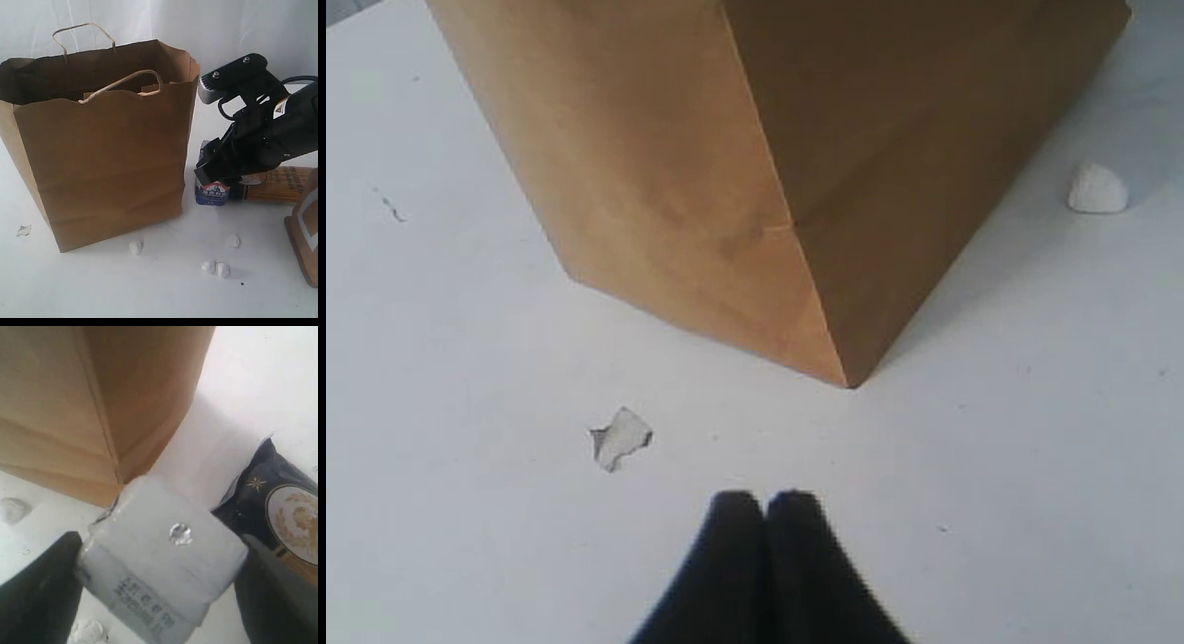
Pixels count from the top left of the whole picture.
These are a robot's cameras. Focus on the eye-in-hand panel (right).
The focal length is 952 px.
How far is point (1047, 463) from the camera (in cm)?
27.5
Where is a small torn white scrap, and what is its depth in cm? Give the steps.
Location: (622, 436)
Edges: (592, 457), (641, 421)
Apparent size = sqrt((641 - 592)^2 + (457 - 421)^2) = 61 px
Actual size ≈ 2.1 cm
Depth = focal length * actual size / apparent size = 952 * 2.1 / 61 = 32.8 cm
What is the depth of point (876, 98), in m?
0.28
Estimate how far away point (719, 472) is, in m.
0.30
